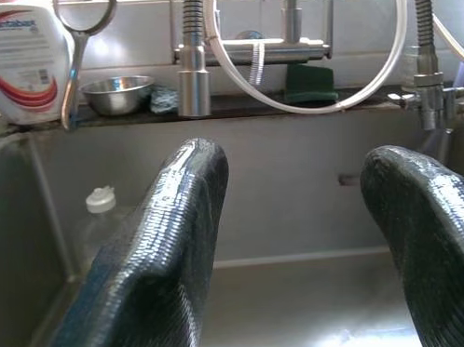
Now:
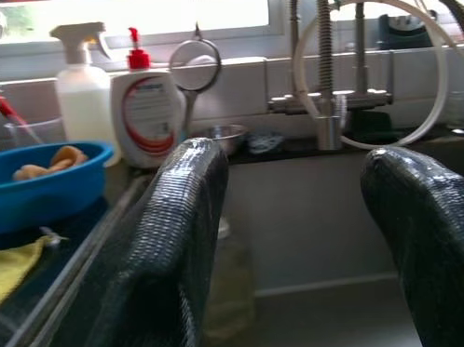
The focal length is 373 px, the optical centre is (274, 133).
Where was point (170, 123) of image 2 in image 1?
[51, 71]
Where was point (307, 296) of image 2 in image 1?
[224, 275]
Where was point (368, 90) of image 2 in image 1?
[300, 40]
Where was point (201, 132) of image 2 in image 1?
[97, 84]
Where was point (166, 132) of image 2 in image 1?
[45, 82]
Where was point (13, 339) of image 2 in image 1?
out of view
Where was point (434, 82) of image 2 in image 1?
[391, 33]
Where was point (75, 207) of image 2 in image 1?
out of view
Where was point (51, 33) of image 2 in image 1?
out of view
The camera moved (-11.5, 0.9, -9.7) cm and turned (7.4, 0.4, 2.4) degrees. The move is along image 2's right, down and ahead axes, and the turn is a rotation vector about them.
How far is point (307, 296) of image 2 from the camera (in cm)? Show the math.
In image 1: (224, 275)
Lens distortion: small
Corrected for the turn = (224, 275) rotated by (-7.4, -0.4, -2.4) degrees = (226, 336)
Parallax in x = 226 - 307 = -81 px
Pixels from centre = 226 - 274 = -48 px
Depth = (focal length × move right - pixels from centre × move ahead) / parallax = (373 × (-11.5) - (-48) × (-9.7)) / (-81) = (-4289.5 - 465.6) / (-81) = -4755.1 / (-81) = 58.7 cm
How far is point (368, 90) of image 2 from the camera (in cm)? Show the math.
In image 1: (300, 40)
Lens distortion: small
Corrected for the turn = (300, 40) rotated by (-7.4, -0.4, -2.4) degrees = (294, 89)
Parallax in x = 294 - 368 = -74 px
Pixels from centre = 294 - 274 = 20 px
Depth = (focal length × move right - pixels from centre × move ahead) / parallax = (373 × (-11.5) - 20 × (-9.7)) / (-74) = (-4289.5 - (-194)) / (-74) = -4095.5 / (-74) = 55.3 cm
